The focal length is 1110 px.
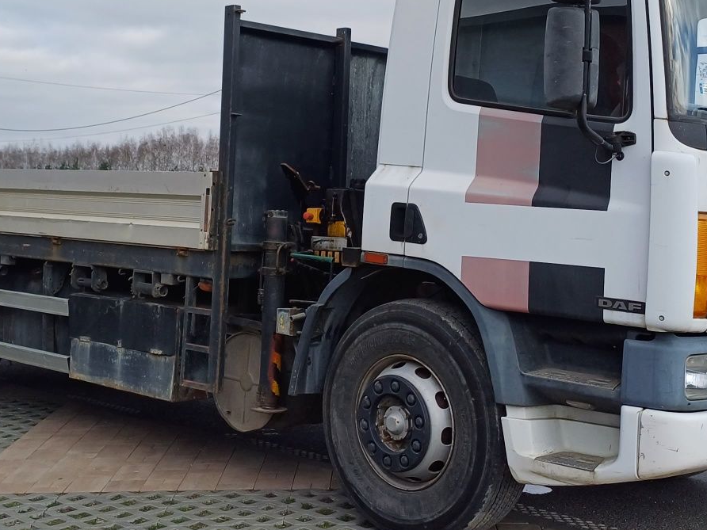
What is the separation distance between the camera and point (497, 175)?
4.83 metres

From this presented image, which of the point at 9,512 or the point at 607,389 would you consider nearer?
the point at 607,389

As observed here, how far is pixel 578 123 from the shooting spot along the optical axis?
4444mm

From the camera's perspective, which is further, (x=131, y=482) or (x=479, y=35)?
(x=131, y=482)

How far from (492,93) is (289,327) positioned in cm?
159

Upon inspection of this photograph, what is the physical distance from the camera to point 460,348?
15.9 feet

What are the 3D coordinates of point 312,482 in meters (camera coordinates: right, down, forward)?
(-0.23, 1.18, 6.19)

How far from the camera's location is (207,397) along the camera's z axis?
6.22 meters

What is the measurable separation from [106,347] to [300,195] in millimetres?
1503

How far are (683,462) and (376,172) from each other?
6.36ft

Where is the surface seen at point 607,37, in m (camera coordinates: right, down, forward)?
(1.03, -0.93, 4.52)

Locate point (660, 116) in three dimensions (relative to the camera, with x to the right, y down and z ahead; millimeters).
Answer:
(1193, -584, 4364)

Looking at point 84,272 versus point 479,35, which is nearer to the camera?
point 479,35

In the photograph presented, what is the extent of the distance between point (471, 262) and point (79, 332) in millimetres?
2924

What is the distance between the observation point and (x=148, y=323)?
247 inches

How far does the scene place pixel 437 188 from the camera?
197 inches

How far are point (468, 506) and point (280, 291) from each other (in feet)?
5.11

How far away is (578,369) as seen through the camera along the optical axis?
4.68 meters

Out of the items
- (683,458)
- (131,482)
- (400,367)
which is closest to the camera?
(683,458)

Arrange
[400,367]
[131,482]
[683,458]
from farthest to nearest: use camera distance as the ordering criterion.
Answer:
1. [131,482]
2. [400,367]
3. [683,458]

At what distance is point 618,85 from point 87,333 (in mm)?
3651

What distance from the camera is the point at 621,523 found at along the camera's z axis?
18.6 ft

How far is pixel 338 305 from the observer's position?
5.44 metres
